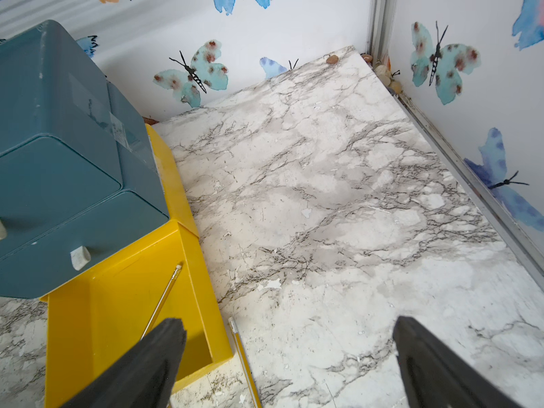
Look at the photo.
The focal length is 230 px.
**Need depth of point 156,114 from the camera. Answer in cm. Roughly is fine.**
52

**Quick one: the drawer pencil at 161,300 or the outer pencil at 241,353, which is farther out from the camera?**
drawer pencil

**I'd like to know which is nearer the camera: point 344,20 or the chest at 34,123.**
chest at 34,123

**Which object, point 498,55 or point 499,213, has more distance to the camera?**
point 499,213

